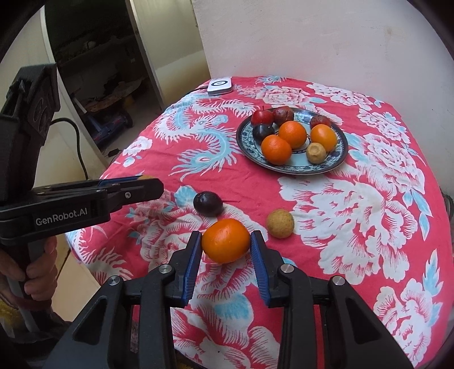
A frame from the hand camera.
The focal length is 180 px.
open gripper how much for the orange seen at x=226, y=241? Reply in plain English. Just about 32mm.
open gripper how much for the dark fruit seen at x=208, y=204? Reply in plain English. Just about 27mm.
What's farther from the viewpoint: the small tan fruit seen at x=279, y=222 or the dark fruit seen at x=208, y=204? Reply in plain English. That's the dark fruit.
